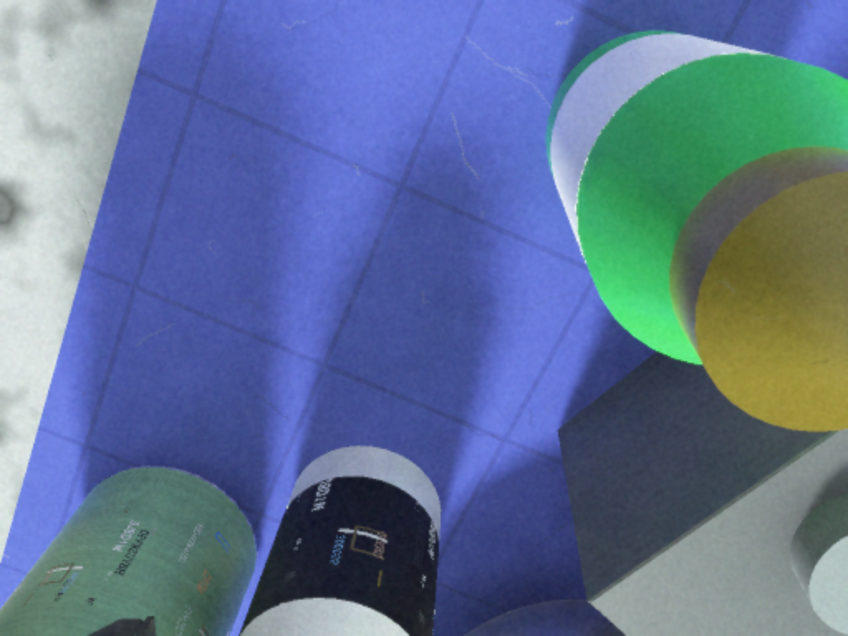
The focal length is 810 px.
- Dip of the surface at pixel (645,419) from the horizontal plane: 90°
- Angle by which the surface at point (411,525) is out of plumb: 0°
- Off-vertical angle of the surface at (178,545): 0°
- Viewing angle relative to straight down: 23°
